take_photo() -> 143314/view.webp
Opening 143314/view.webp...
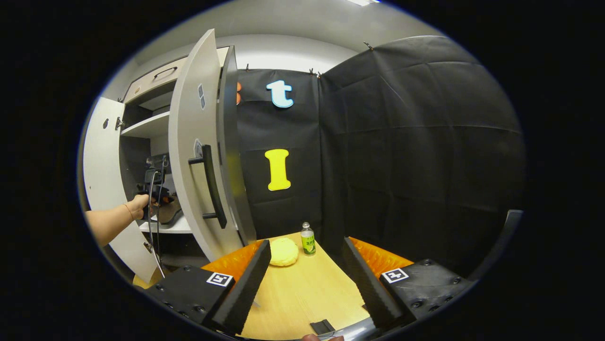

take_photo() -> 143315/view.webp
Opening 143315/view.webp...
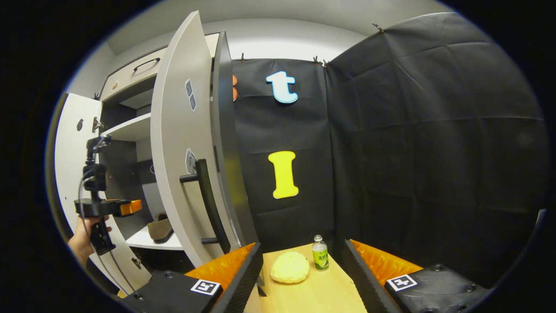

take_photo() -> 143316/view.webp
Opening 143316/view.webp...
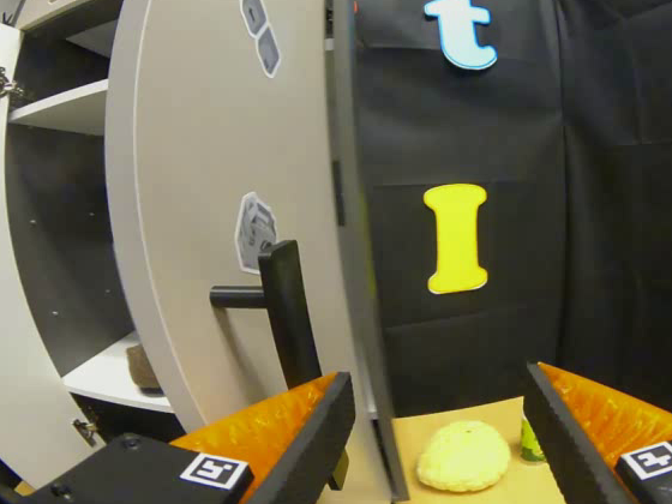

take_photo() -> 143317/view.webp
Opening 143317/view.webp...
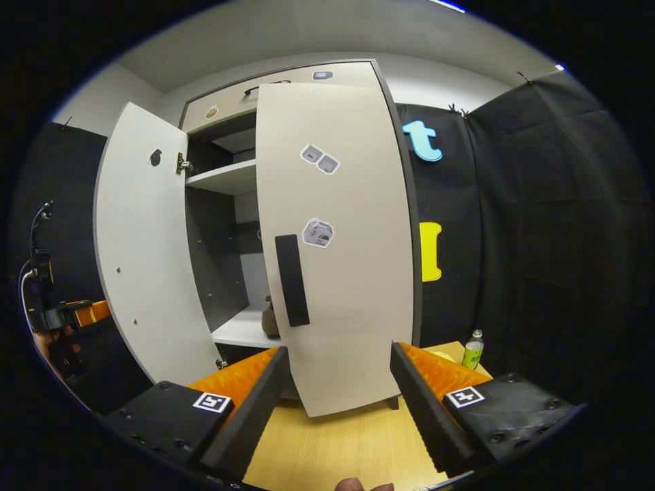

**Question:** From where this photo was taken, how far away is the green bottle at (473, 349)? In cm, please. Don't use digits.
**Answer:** Fifty-one centimetres

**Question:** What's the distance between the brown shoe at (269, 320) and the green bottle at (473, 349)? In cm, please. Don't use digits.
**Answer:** Sixty-two centimetres

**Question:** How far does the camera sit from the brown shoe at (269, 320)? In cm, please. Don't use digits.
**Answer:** Forty-seven centimetres

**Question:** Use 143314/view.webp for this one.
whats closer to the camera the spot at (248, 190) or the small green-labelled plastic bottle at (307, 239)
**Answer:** The small green-labelled plastic bottle at (307, 239)

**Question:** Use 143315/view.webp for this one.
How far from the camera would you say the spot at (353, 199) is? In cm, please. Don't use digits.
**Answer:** Ninety-three centimetres

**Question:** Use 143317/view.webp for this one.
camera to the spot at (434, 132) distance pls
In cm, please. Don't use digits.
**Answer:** Ninety-four centimetres

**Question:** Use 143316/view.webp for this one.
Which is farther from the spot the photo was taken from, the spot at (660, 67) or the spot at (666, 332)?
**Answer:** The spot at (666, 332)

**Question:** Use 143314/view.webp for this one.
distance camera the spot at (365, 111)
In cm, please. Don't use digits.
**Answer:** Seventy-three centimetres

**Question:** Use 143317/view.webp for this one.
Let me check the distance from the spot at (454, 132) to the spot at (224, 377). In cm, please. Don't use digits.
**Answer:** One hundred forty-one centimetres

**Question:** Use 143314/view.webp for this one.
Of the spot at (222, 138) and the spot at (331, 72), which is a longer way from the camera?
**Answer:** The spot at (331, 72)

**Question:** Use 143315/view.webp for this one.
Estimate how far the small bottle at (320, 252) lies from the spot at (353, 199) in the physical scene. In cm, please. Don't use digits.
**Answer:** Fifty centimetres

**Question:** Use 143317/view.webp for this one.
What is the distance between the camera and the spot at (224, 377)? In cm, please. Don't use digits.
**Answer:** Nine centimetres

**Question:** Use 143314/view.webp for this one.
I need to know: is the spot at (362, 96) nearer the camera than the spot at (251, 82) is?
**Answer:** Yes

